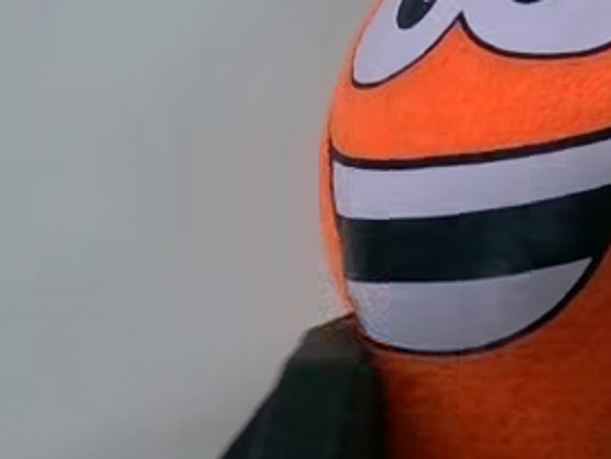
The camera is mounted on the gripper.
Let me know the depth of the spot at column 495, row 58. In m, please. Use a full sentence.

The spot at column 495, row 58 is at a depth of 0.087 m.

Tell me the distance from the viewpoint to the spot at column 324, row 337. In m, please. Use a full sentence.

The spot at column 324, row 337 lies at roughly 0.088 m from the camera.

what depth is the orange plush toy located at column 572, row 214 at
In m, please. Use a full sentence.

The orange plush toy located at column 572, row 214 has a depth from the camera of 0.072 m.

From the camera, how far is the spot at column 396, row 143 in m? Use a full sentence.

The range from the camera to the spot at column 396, row 143 is 0.088 m.

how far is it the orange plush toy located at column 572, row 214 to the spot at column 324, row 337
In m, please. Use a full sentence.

The real-world distance between the orange plush toy located at column 572, row 214 and the spot at column 324, row 337 is approximately 0.029 m.

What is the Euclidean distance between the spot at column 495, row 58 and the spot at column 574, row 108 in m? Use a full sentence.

Measured in 3D, the distance from the spot at column 495, row 58 to the spot at column 574, row 108 is 0.012 m.

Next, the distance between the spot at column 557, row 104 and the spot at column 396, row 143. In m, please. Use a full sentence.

The straight-line distance between the spot at column 557, row 104 and the spot at column 396, row 143 is 0.017 m.

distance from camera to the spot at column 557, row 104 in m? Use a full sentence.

The spot at column 557, row 104 has a depth from the camera of 0.079 m.

